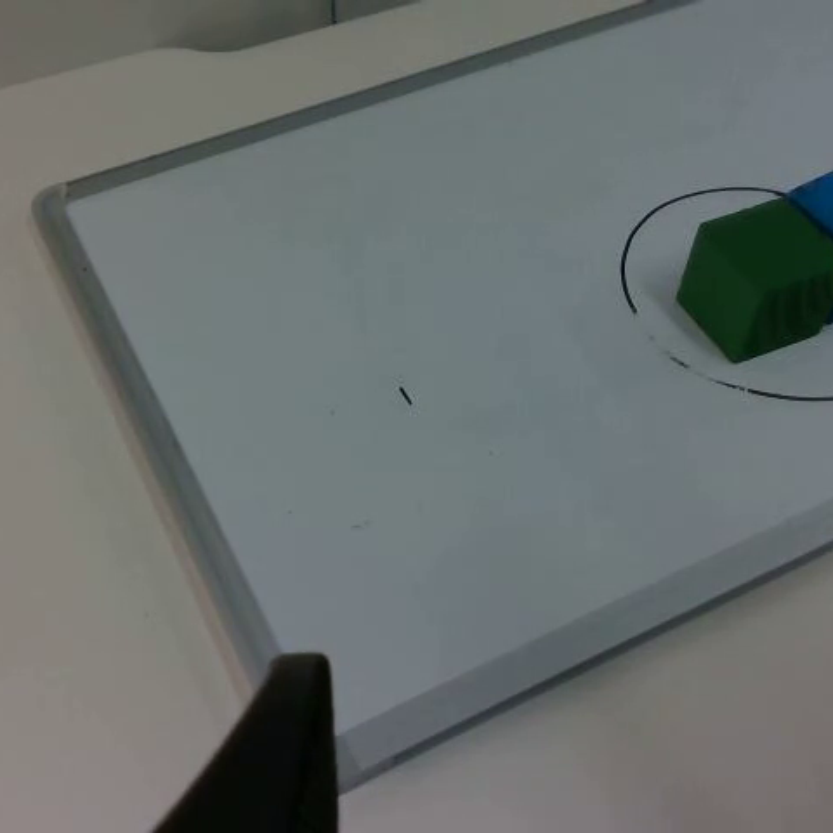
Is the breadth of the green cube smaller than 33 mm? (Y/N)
N
